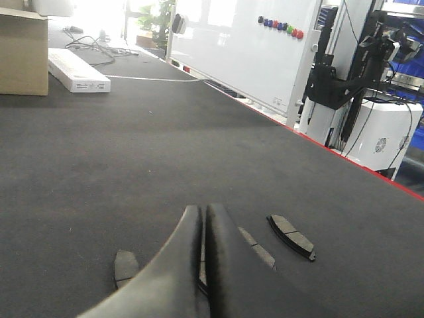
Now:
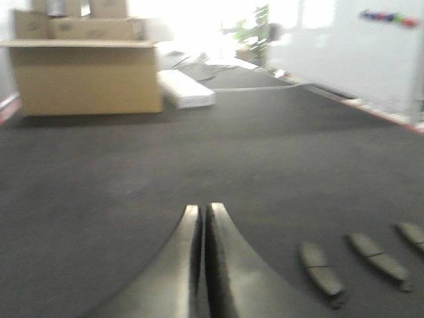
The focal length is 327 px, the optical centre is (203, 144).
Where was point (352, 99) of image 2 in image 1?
[243, 98]
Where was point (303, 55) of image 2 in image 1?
[202, 51]
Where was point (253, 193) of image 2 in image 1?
[143, 189]
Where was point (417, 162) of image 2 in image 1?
[290, 160]
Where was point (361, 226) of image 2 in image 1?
[241, 220]
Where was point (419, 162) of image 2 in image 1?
[292, 160]
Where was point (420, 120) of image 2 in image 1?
[296, 122]
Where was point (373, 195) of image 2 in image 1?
[253, 190]
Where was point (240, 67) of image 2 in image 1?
[141, 55]
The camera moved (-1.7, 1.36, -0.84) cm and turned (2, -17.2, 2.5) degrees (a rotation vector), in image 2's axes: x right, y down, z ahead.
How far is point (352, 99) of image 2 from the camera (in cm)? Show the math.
Match in image 1: (243, 98)
Lens distortion: small
With the camera's turn undone = (243, 98) rotated by (-2, 17.2, -2.5) degrees = (347, 102)
Shift in x = 347 − 352 = -5 px, too small to triangulate
Depth by eye ≈ 139.2 cm
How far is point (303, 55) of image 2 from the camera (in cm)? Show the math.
Match in image 1: (202, 51)
Lens distortion: small
With the camera's turn undone = (202, 51) rotated by (-2, 17.2, -2.5) degrees = (299, 57)
Shift in x = 299 − 303 = -4 px, too small to triangulate
Depth by eye ≈ 172.7 cm
